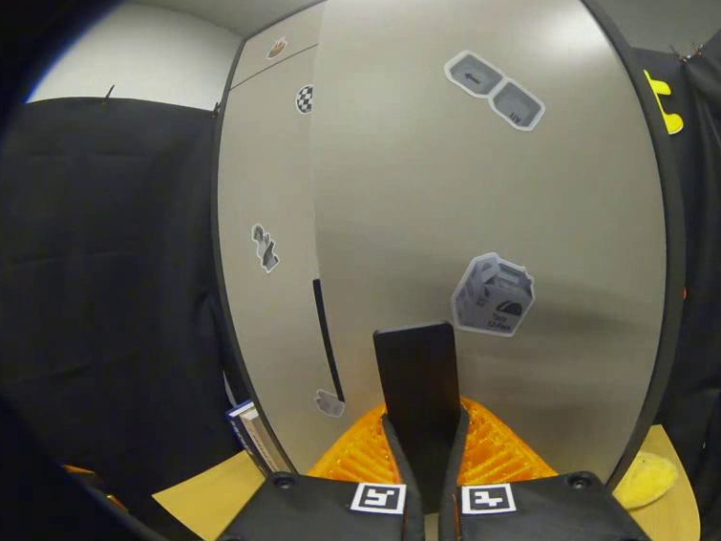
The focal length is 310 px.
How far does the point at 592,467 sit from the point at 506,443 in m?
0.11

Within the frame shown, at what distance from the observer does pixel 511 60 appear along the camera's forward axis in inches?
3.80

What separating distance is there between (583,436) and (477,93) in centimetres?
20.5

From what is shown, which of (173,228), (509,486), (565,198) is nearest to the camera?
(509,486)

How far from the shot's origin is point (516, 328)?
4.64 inches

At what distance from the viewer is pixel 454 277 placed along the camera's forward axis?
0.13 metres

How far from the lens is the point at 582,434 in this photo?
109mm

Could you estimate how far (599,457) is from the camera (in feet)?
0.34

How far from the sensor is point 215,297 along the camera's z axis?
1066mm

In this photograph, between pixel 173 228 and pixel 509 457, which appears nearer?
pixel 509 457

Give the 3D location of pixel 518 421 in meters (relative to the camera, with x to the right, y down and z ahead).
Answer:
(0.075, 0.089, 0.124)

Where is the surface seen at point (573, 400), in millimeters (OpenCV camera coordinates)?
(99, 73, 109)

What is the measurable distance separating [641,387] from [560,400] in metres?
0.04

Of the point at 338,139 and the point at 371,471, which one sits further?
the point at 338,139

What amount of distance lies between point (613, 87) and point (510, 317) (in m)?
0.13

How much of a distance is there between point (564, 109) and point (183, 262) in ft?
4.11

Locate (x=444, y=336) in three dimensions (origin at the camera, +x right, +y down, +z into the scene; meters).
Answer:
(0.030, 0.028, 0.108)

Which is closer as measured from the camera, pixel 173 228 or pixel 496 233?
pixel 496 233

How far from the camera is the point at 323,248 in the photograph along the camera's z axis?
15.4cm

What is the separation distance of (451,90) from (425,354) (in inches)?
5.07

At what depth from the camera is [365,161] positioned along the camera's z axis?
0.447ft

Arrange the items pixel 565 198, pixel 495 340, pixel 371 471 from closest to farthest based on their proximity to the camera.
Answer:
pixel 371 471 → pixel 565 198 → pixel 495 340

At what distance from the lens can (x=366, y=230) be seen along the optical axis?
0.14 metres
